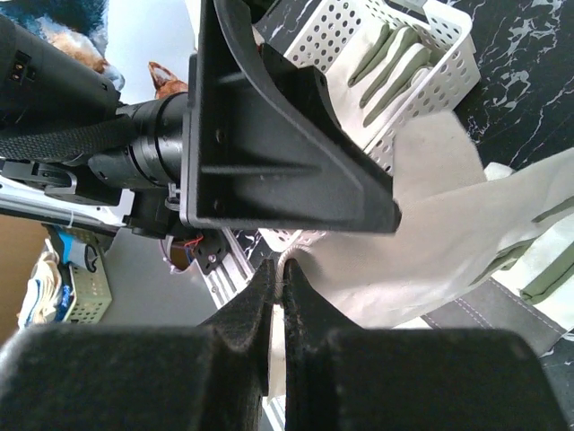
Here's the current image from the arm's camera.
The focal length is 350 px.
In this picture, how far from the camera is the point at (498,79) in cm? 36.2 cm
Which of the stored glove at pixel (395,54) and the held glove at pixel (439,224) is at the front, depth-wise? the held glove
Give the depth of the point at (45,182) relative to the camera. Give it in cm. 24.5 cm
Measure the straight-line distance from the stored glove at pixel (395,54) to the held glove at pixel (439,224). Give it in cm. 29.0 cm
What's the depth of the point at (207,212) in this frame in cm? 14.5 cm
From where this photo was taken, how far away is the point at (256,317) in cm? 8.3 cm
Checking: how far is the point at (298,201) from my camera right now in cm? 13.9 cm
